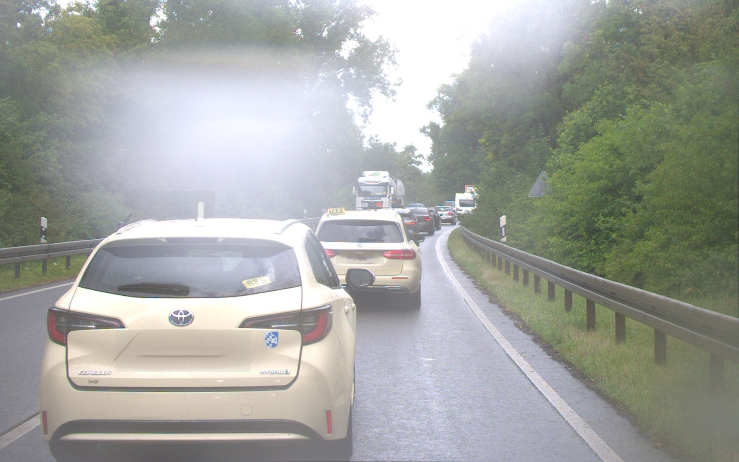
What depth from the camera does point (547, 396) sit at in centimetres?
1054

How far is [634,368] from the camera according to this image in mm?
11739

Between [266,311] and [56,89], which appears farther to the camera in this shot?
[56,89]

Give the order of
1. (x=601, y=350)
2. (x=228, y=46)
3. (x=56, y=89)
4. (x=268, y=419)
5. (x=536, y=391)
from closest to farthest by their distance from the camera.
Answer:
(x=268, y=419), (x=536, y=391), (x=601, y=350), (x=56, y=89), (x=228, y=46)

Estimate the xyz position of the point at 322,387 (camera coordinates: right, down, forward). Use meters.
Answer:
(-0.23, 0.83, 6.78)

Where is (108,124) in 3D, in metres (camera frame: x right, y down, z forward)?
(-8.82, -3.44, 45.03)

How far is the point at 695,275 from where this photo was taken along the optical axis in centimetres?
2112

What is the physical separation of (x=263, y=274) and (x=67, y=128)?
112 ft

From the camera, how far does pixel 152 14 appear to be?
57515mm

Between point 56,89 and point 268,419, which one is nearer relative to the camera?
point 268,419

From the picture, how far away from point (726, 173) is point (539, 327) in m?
6.77

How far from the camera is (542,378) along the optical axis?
38.9 ft

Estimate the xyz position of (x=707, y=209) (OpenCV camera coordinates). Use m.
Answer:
(5.67, -0.29, 21.99)

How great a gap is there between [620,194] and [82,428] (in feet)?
81.2

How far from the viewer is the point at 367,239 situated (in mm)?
19167

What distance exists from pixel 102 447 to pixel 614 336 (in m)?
8.43

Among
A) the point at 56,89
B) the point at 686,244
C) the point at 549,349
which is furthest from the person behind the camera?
the point at 56,89

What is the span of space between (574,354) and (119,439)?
7348 millimetres

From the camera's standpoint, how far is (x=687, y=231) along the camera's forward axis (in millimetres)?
22542

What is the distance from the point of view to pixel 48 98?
43.3 metres

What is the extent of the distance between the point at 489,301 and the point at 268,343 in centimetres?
1470

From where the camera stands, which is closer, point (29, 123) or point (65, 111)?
point (29, 123)

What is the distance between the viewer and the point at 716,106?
2757 cm
